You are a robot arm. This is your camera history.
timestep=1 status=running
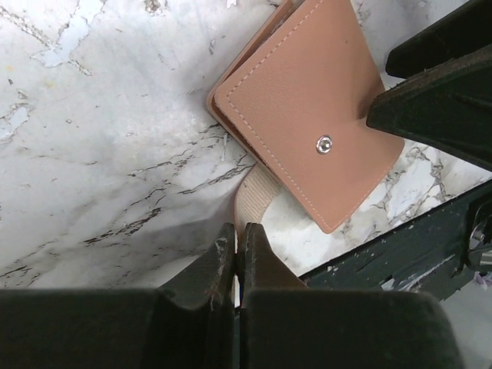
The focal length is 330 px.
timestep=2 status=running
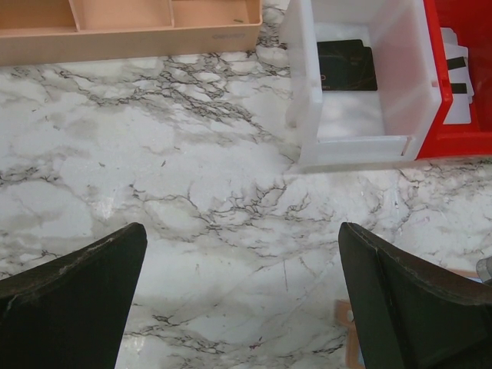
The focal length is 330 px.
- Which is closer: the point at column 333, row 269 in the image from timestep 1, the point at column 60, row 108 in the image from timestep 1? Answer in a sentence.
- Of the point at column 333, row 269 in the image from timestep 1 and the point at column 60, row 108 in the image from timestep 1, the shallower in depth is the point at column 60, row 108 in the image from timestep 1.
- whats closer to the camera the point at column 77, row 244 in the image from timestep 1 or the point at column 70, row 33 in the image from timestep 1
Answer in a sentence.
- Between the point at column 77, row 244 in the image from timestep 1 and the point at column 70, row 33 in the image from timestep 1, the one closer to the camera is the point at column 70, row 33 in the image from timestep 1.
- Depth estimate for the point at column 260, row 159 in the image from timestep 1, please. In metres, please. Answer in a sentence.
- The image puts the point at column 260, row 159 in the image from timestep 1 at a depth of 0.145 metres.
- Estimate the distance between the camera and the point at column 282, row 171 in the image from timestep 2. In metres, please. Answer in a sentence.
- In camera coordinates, the point at column 282, row 171 in the image from timestep 2 has a depth of 0.334 metres.
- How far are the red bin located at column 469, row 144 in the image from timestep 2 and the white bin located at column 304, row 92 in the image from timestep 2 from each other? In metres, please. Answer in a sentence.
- Between the red bin located at column 469, row 144 in the image from timestep 2 and the white bin located at column 304, row 92 in the image from timestep 2, the distance is 0.181 metres.
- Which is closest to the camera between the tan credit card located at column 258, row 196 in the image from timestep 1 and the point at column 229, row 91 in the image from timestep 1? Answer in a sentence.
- Between the point at column 229, row 91 in the image from timestep 1 and the tan credit card located at column 258, row 196 in the image from timestep 1, the nearer to the camera turns out to be the point at column 229, row 91 in the image from timestep 1.
